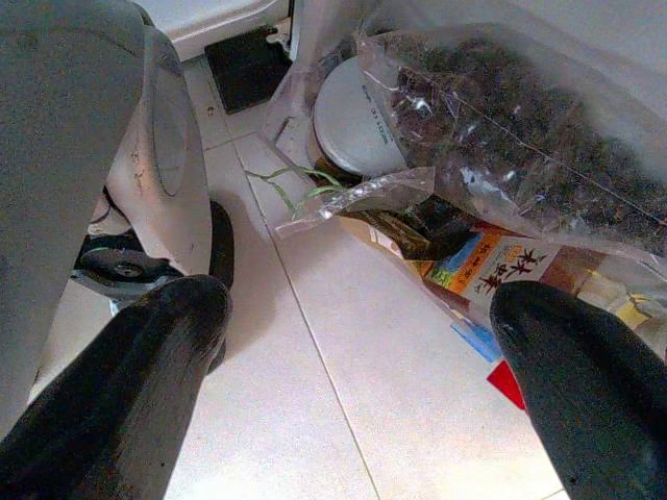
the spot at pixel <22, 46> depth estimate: 14 centimetres
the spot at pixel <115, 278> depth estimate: 31 centimetres
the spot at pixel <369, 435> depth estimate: 55 centimetres
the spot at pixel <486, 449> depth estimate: 56 centimetres
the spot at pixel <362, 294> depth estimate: 54 centimetres
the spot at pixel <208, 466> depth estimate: 53 centimetres
